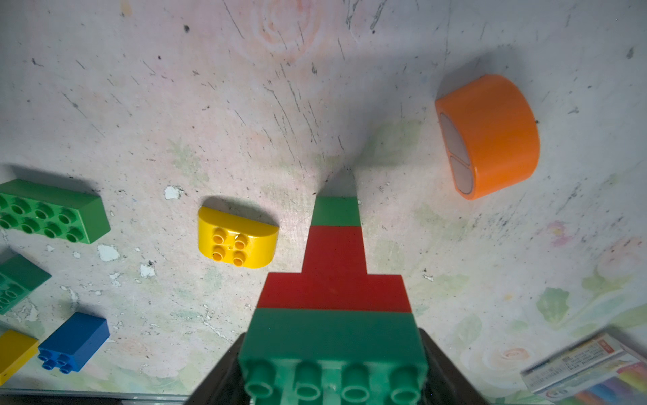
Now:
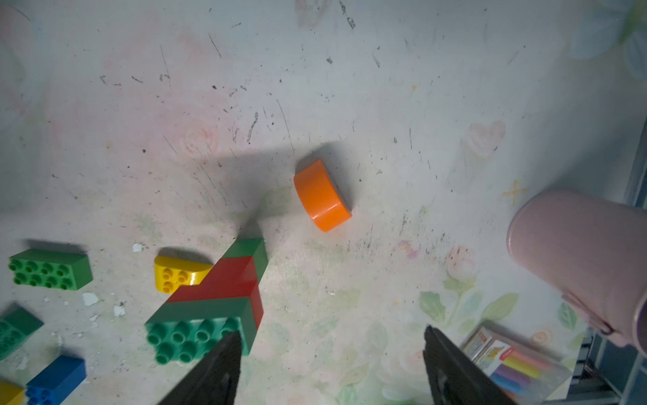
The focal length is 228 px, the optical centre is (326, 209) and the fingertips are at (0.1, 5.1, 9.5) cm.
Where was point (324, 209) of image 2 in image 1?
[503, 161]
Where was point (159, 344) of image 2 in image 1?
[270, 394]
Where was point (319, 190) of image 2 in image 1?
[503, 126]
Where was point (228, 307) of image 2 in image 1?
[389, 338]
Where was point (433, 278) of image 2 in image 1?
[573, 274]
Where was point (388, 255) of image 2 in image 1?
[526, 238]
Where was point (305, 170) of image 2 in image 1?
[465, 93]
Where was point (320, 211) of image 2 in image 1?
[496, 163]
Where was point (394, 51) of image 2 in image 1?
out of view
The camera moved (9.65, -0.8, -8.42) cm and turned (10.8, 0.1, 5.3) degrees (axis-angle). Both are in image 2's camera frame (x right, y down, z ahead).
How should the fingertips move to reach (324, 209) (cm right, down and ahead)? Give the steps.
Match in image 1: (503, 161)
Lens distortion: small
With the camera's turn undone = (503, 161) rotated by (-10.8, -0.1, -5.3) degrees = (494, 189)
Shift in x = 494 - 324 = 170 px
Pixels from centre = 494 - 326 = 168 px
Depth = (focal length × move right - pixels from centre × move ahead) / shift = (228 × 9.65 - 168 × (-8.42)) / 170 = (2200.2 - (-1414.56)) / 170 = 3614.76 / 170 = 21.3 cm
Right of the camera = (x - centre x) × depth / focal length = (324 - 326) × 21.3 / 228 = -0.2 cm
Down from the camera = (y - centre y) × depth / focal length = (209 - 209) × 21.3 / 228 = 0.0 cm
From the fingertips = (right, down, depth) - fingertips = (-0.2, 0.0, 21.3) - (0.1, 5.1, 9.5) = (-0.3, -5.1, 11.8) cm
Would closing now pinch that exact spot? no
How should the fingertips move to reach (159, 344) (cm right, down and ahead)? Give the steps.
Match in image 1: (270, 394)
Lens distortion: small
With the camera's turn undone = (270, 394) rotated by (-10.8, -0.1, -5.3) degrees = (281, 485)
Shift in y = 485 - 344 = 141 px
Pixels from centre = 485 - 209 = 276 px
Depth = (focal length × move down - pixels from centre × move ahead) / shift = (228 × (-0.8) - 276 × (-8.42)) / 141 = (-182.4 - (-2323.92)) / 141 = 2141.52 / 141 = 15.2 cm
Right of the camera ≈ -11.1 cm
Down from the camera ≈ 8.4 cm
From the fingertips = (right, down, depth) - fingertips = (-11.1, 8.4, 15.2) - (0.1, 5.1, 9.5) = (-11.2, 3.3, 5.7) cm
Would closing now pinch that exact spot? no
